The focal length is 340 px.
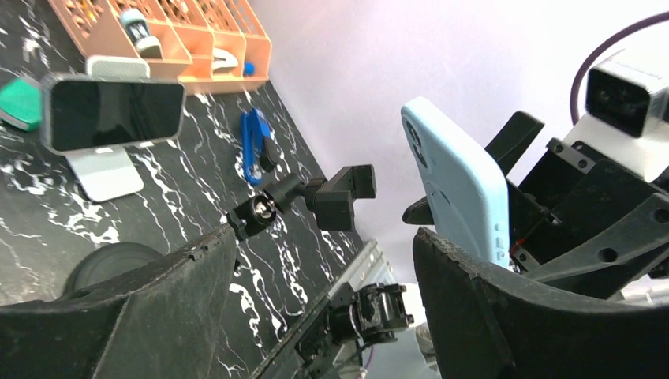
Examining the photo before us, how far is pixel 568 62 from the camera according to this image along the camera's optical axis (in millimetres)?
573

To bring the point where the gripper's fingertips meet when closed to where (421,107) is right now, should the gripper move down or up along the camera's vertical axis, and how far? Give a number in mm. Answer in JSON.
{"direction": "up", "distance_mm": 60}

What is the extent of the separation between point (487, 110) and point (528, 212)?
0.456 metres

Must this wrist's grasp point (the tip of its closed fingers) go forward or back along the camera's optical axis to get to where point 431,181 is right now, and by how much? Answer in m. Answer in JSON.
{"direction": "forward", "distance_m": 0.049}

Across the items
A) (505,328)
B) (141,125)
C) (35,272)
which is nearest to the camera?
(505,328)

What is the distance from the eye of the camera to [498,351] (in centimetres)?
7.5

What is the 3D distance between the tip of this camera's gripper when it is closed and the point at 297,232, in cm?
49.9

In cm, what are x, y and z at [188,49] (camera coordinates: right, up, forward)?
(-22.6, 23.3, 54.9)

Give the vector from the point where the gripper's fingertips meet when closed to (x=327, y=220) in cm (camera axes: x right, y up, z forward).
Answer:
(0.1, 0.0, 7.1)

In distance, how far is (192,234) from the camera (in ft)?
1.525

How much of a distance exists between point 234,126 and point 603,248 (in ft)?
1.861

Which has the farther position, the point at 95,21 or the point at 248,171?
the point at 248,171

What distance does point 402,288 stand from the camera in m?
0.524

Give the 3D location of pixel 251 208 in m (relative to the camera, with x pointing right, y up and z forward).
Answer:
(-0.058, -0.012, 0.257)

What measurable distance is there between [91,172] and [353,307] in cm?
41.2

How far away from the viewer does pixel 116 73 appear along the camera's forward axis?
1.113ft

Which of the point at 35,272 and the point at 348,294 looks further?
the point at 348,294

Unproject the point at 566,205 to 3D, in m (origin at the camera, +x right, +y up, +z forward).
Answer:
(0.164, -0.009, 0.233)

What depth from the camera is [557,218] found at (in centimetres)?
23.7

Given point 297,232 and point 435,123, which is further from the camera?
point 297,232

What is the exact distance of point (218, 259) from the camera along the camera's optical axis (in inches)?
4.97

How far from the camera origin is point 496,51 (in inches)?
24.22

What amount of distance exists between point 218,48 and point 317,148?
1.019 ft

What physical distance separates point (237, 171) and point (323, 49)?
14.19 inches

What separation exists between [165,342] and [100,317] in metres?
0.029

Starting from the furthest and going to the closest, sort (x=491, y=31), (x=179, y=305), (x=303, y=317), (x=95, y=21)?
(x=491, y=31)
(x=303, y=317)
(x=95, y=21)
(x=179, y=305)

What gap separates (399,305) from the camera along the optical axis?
0.514m
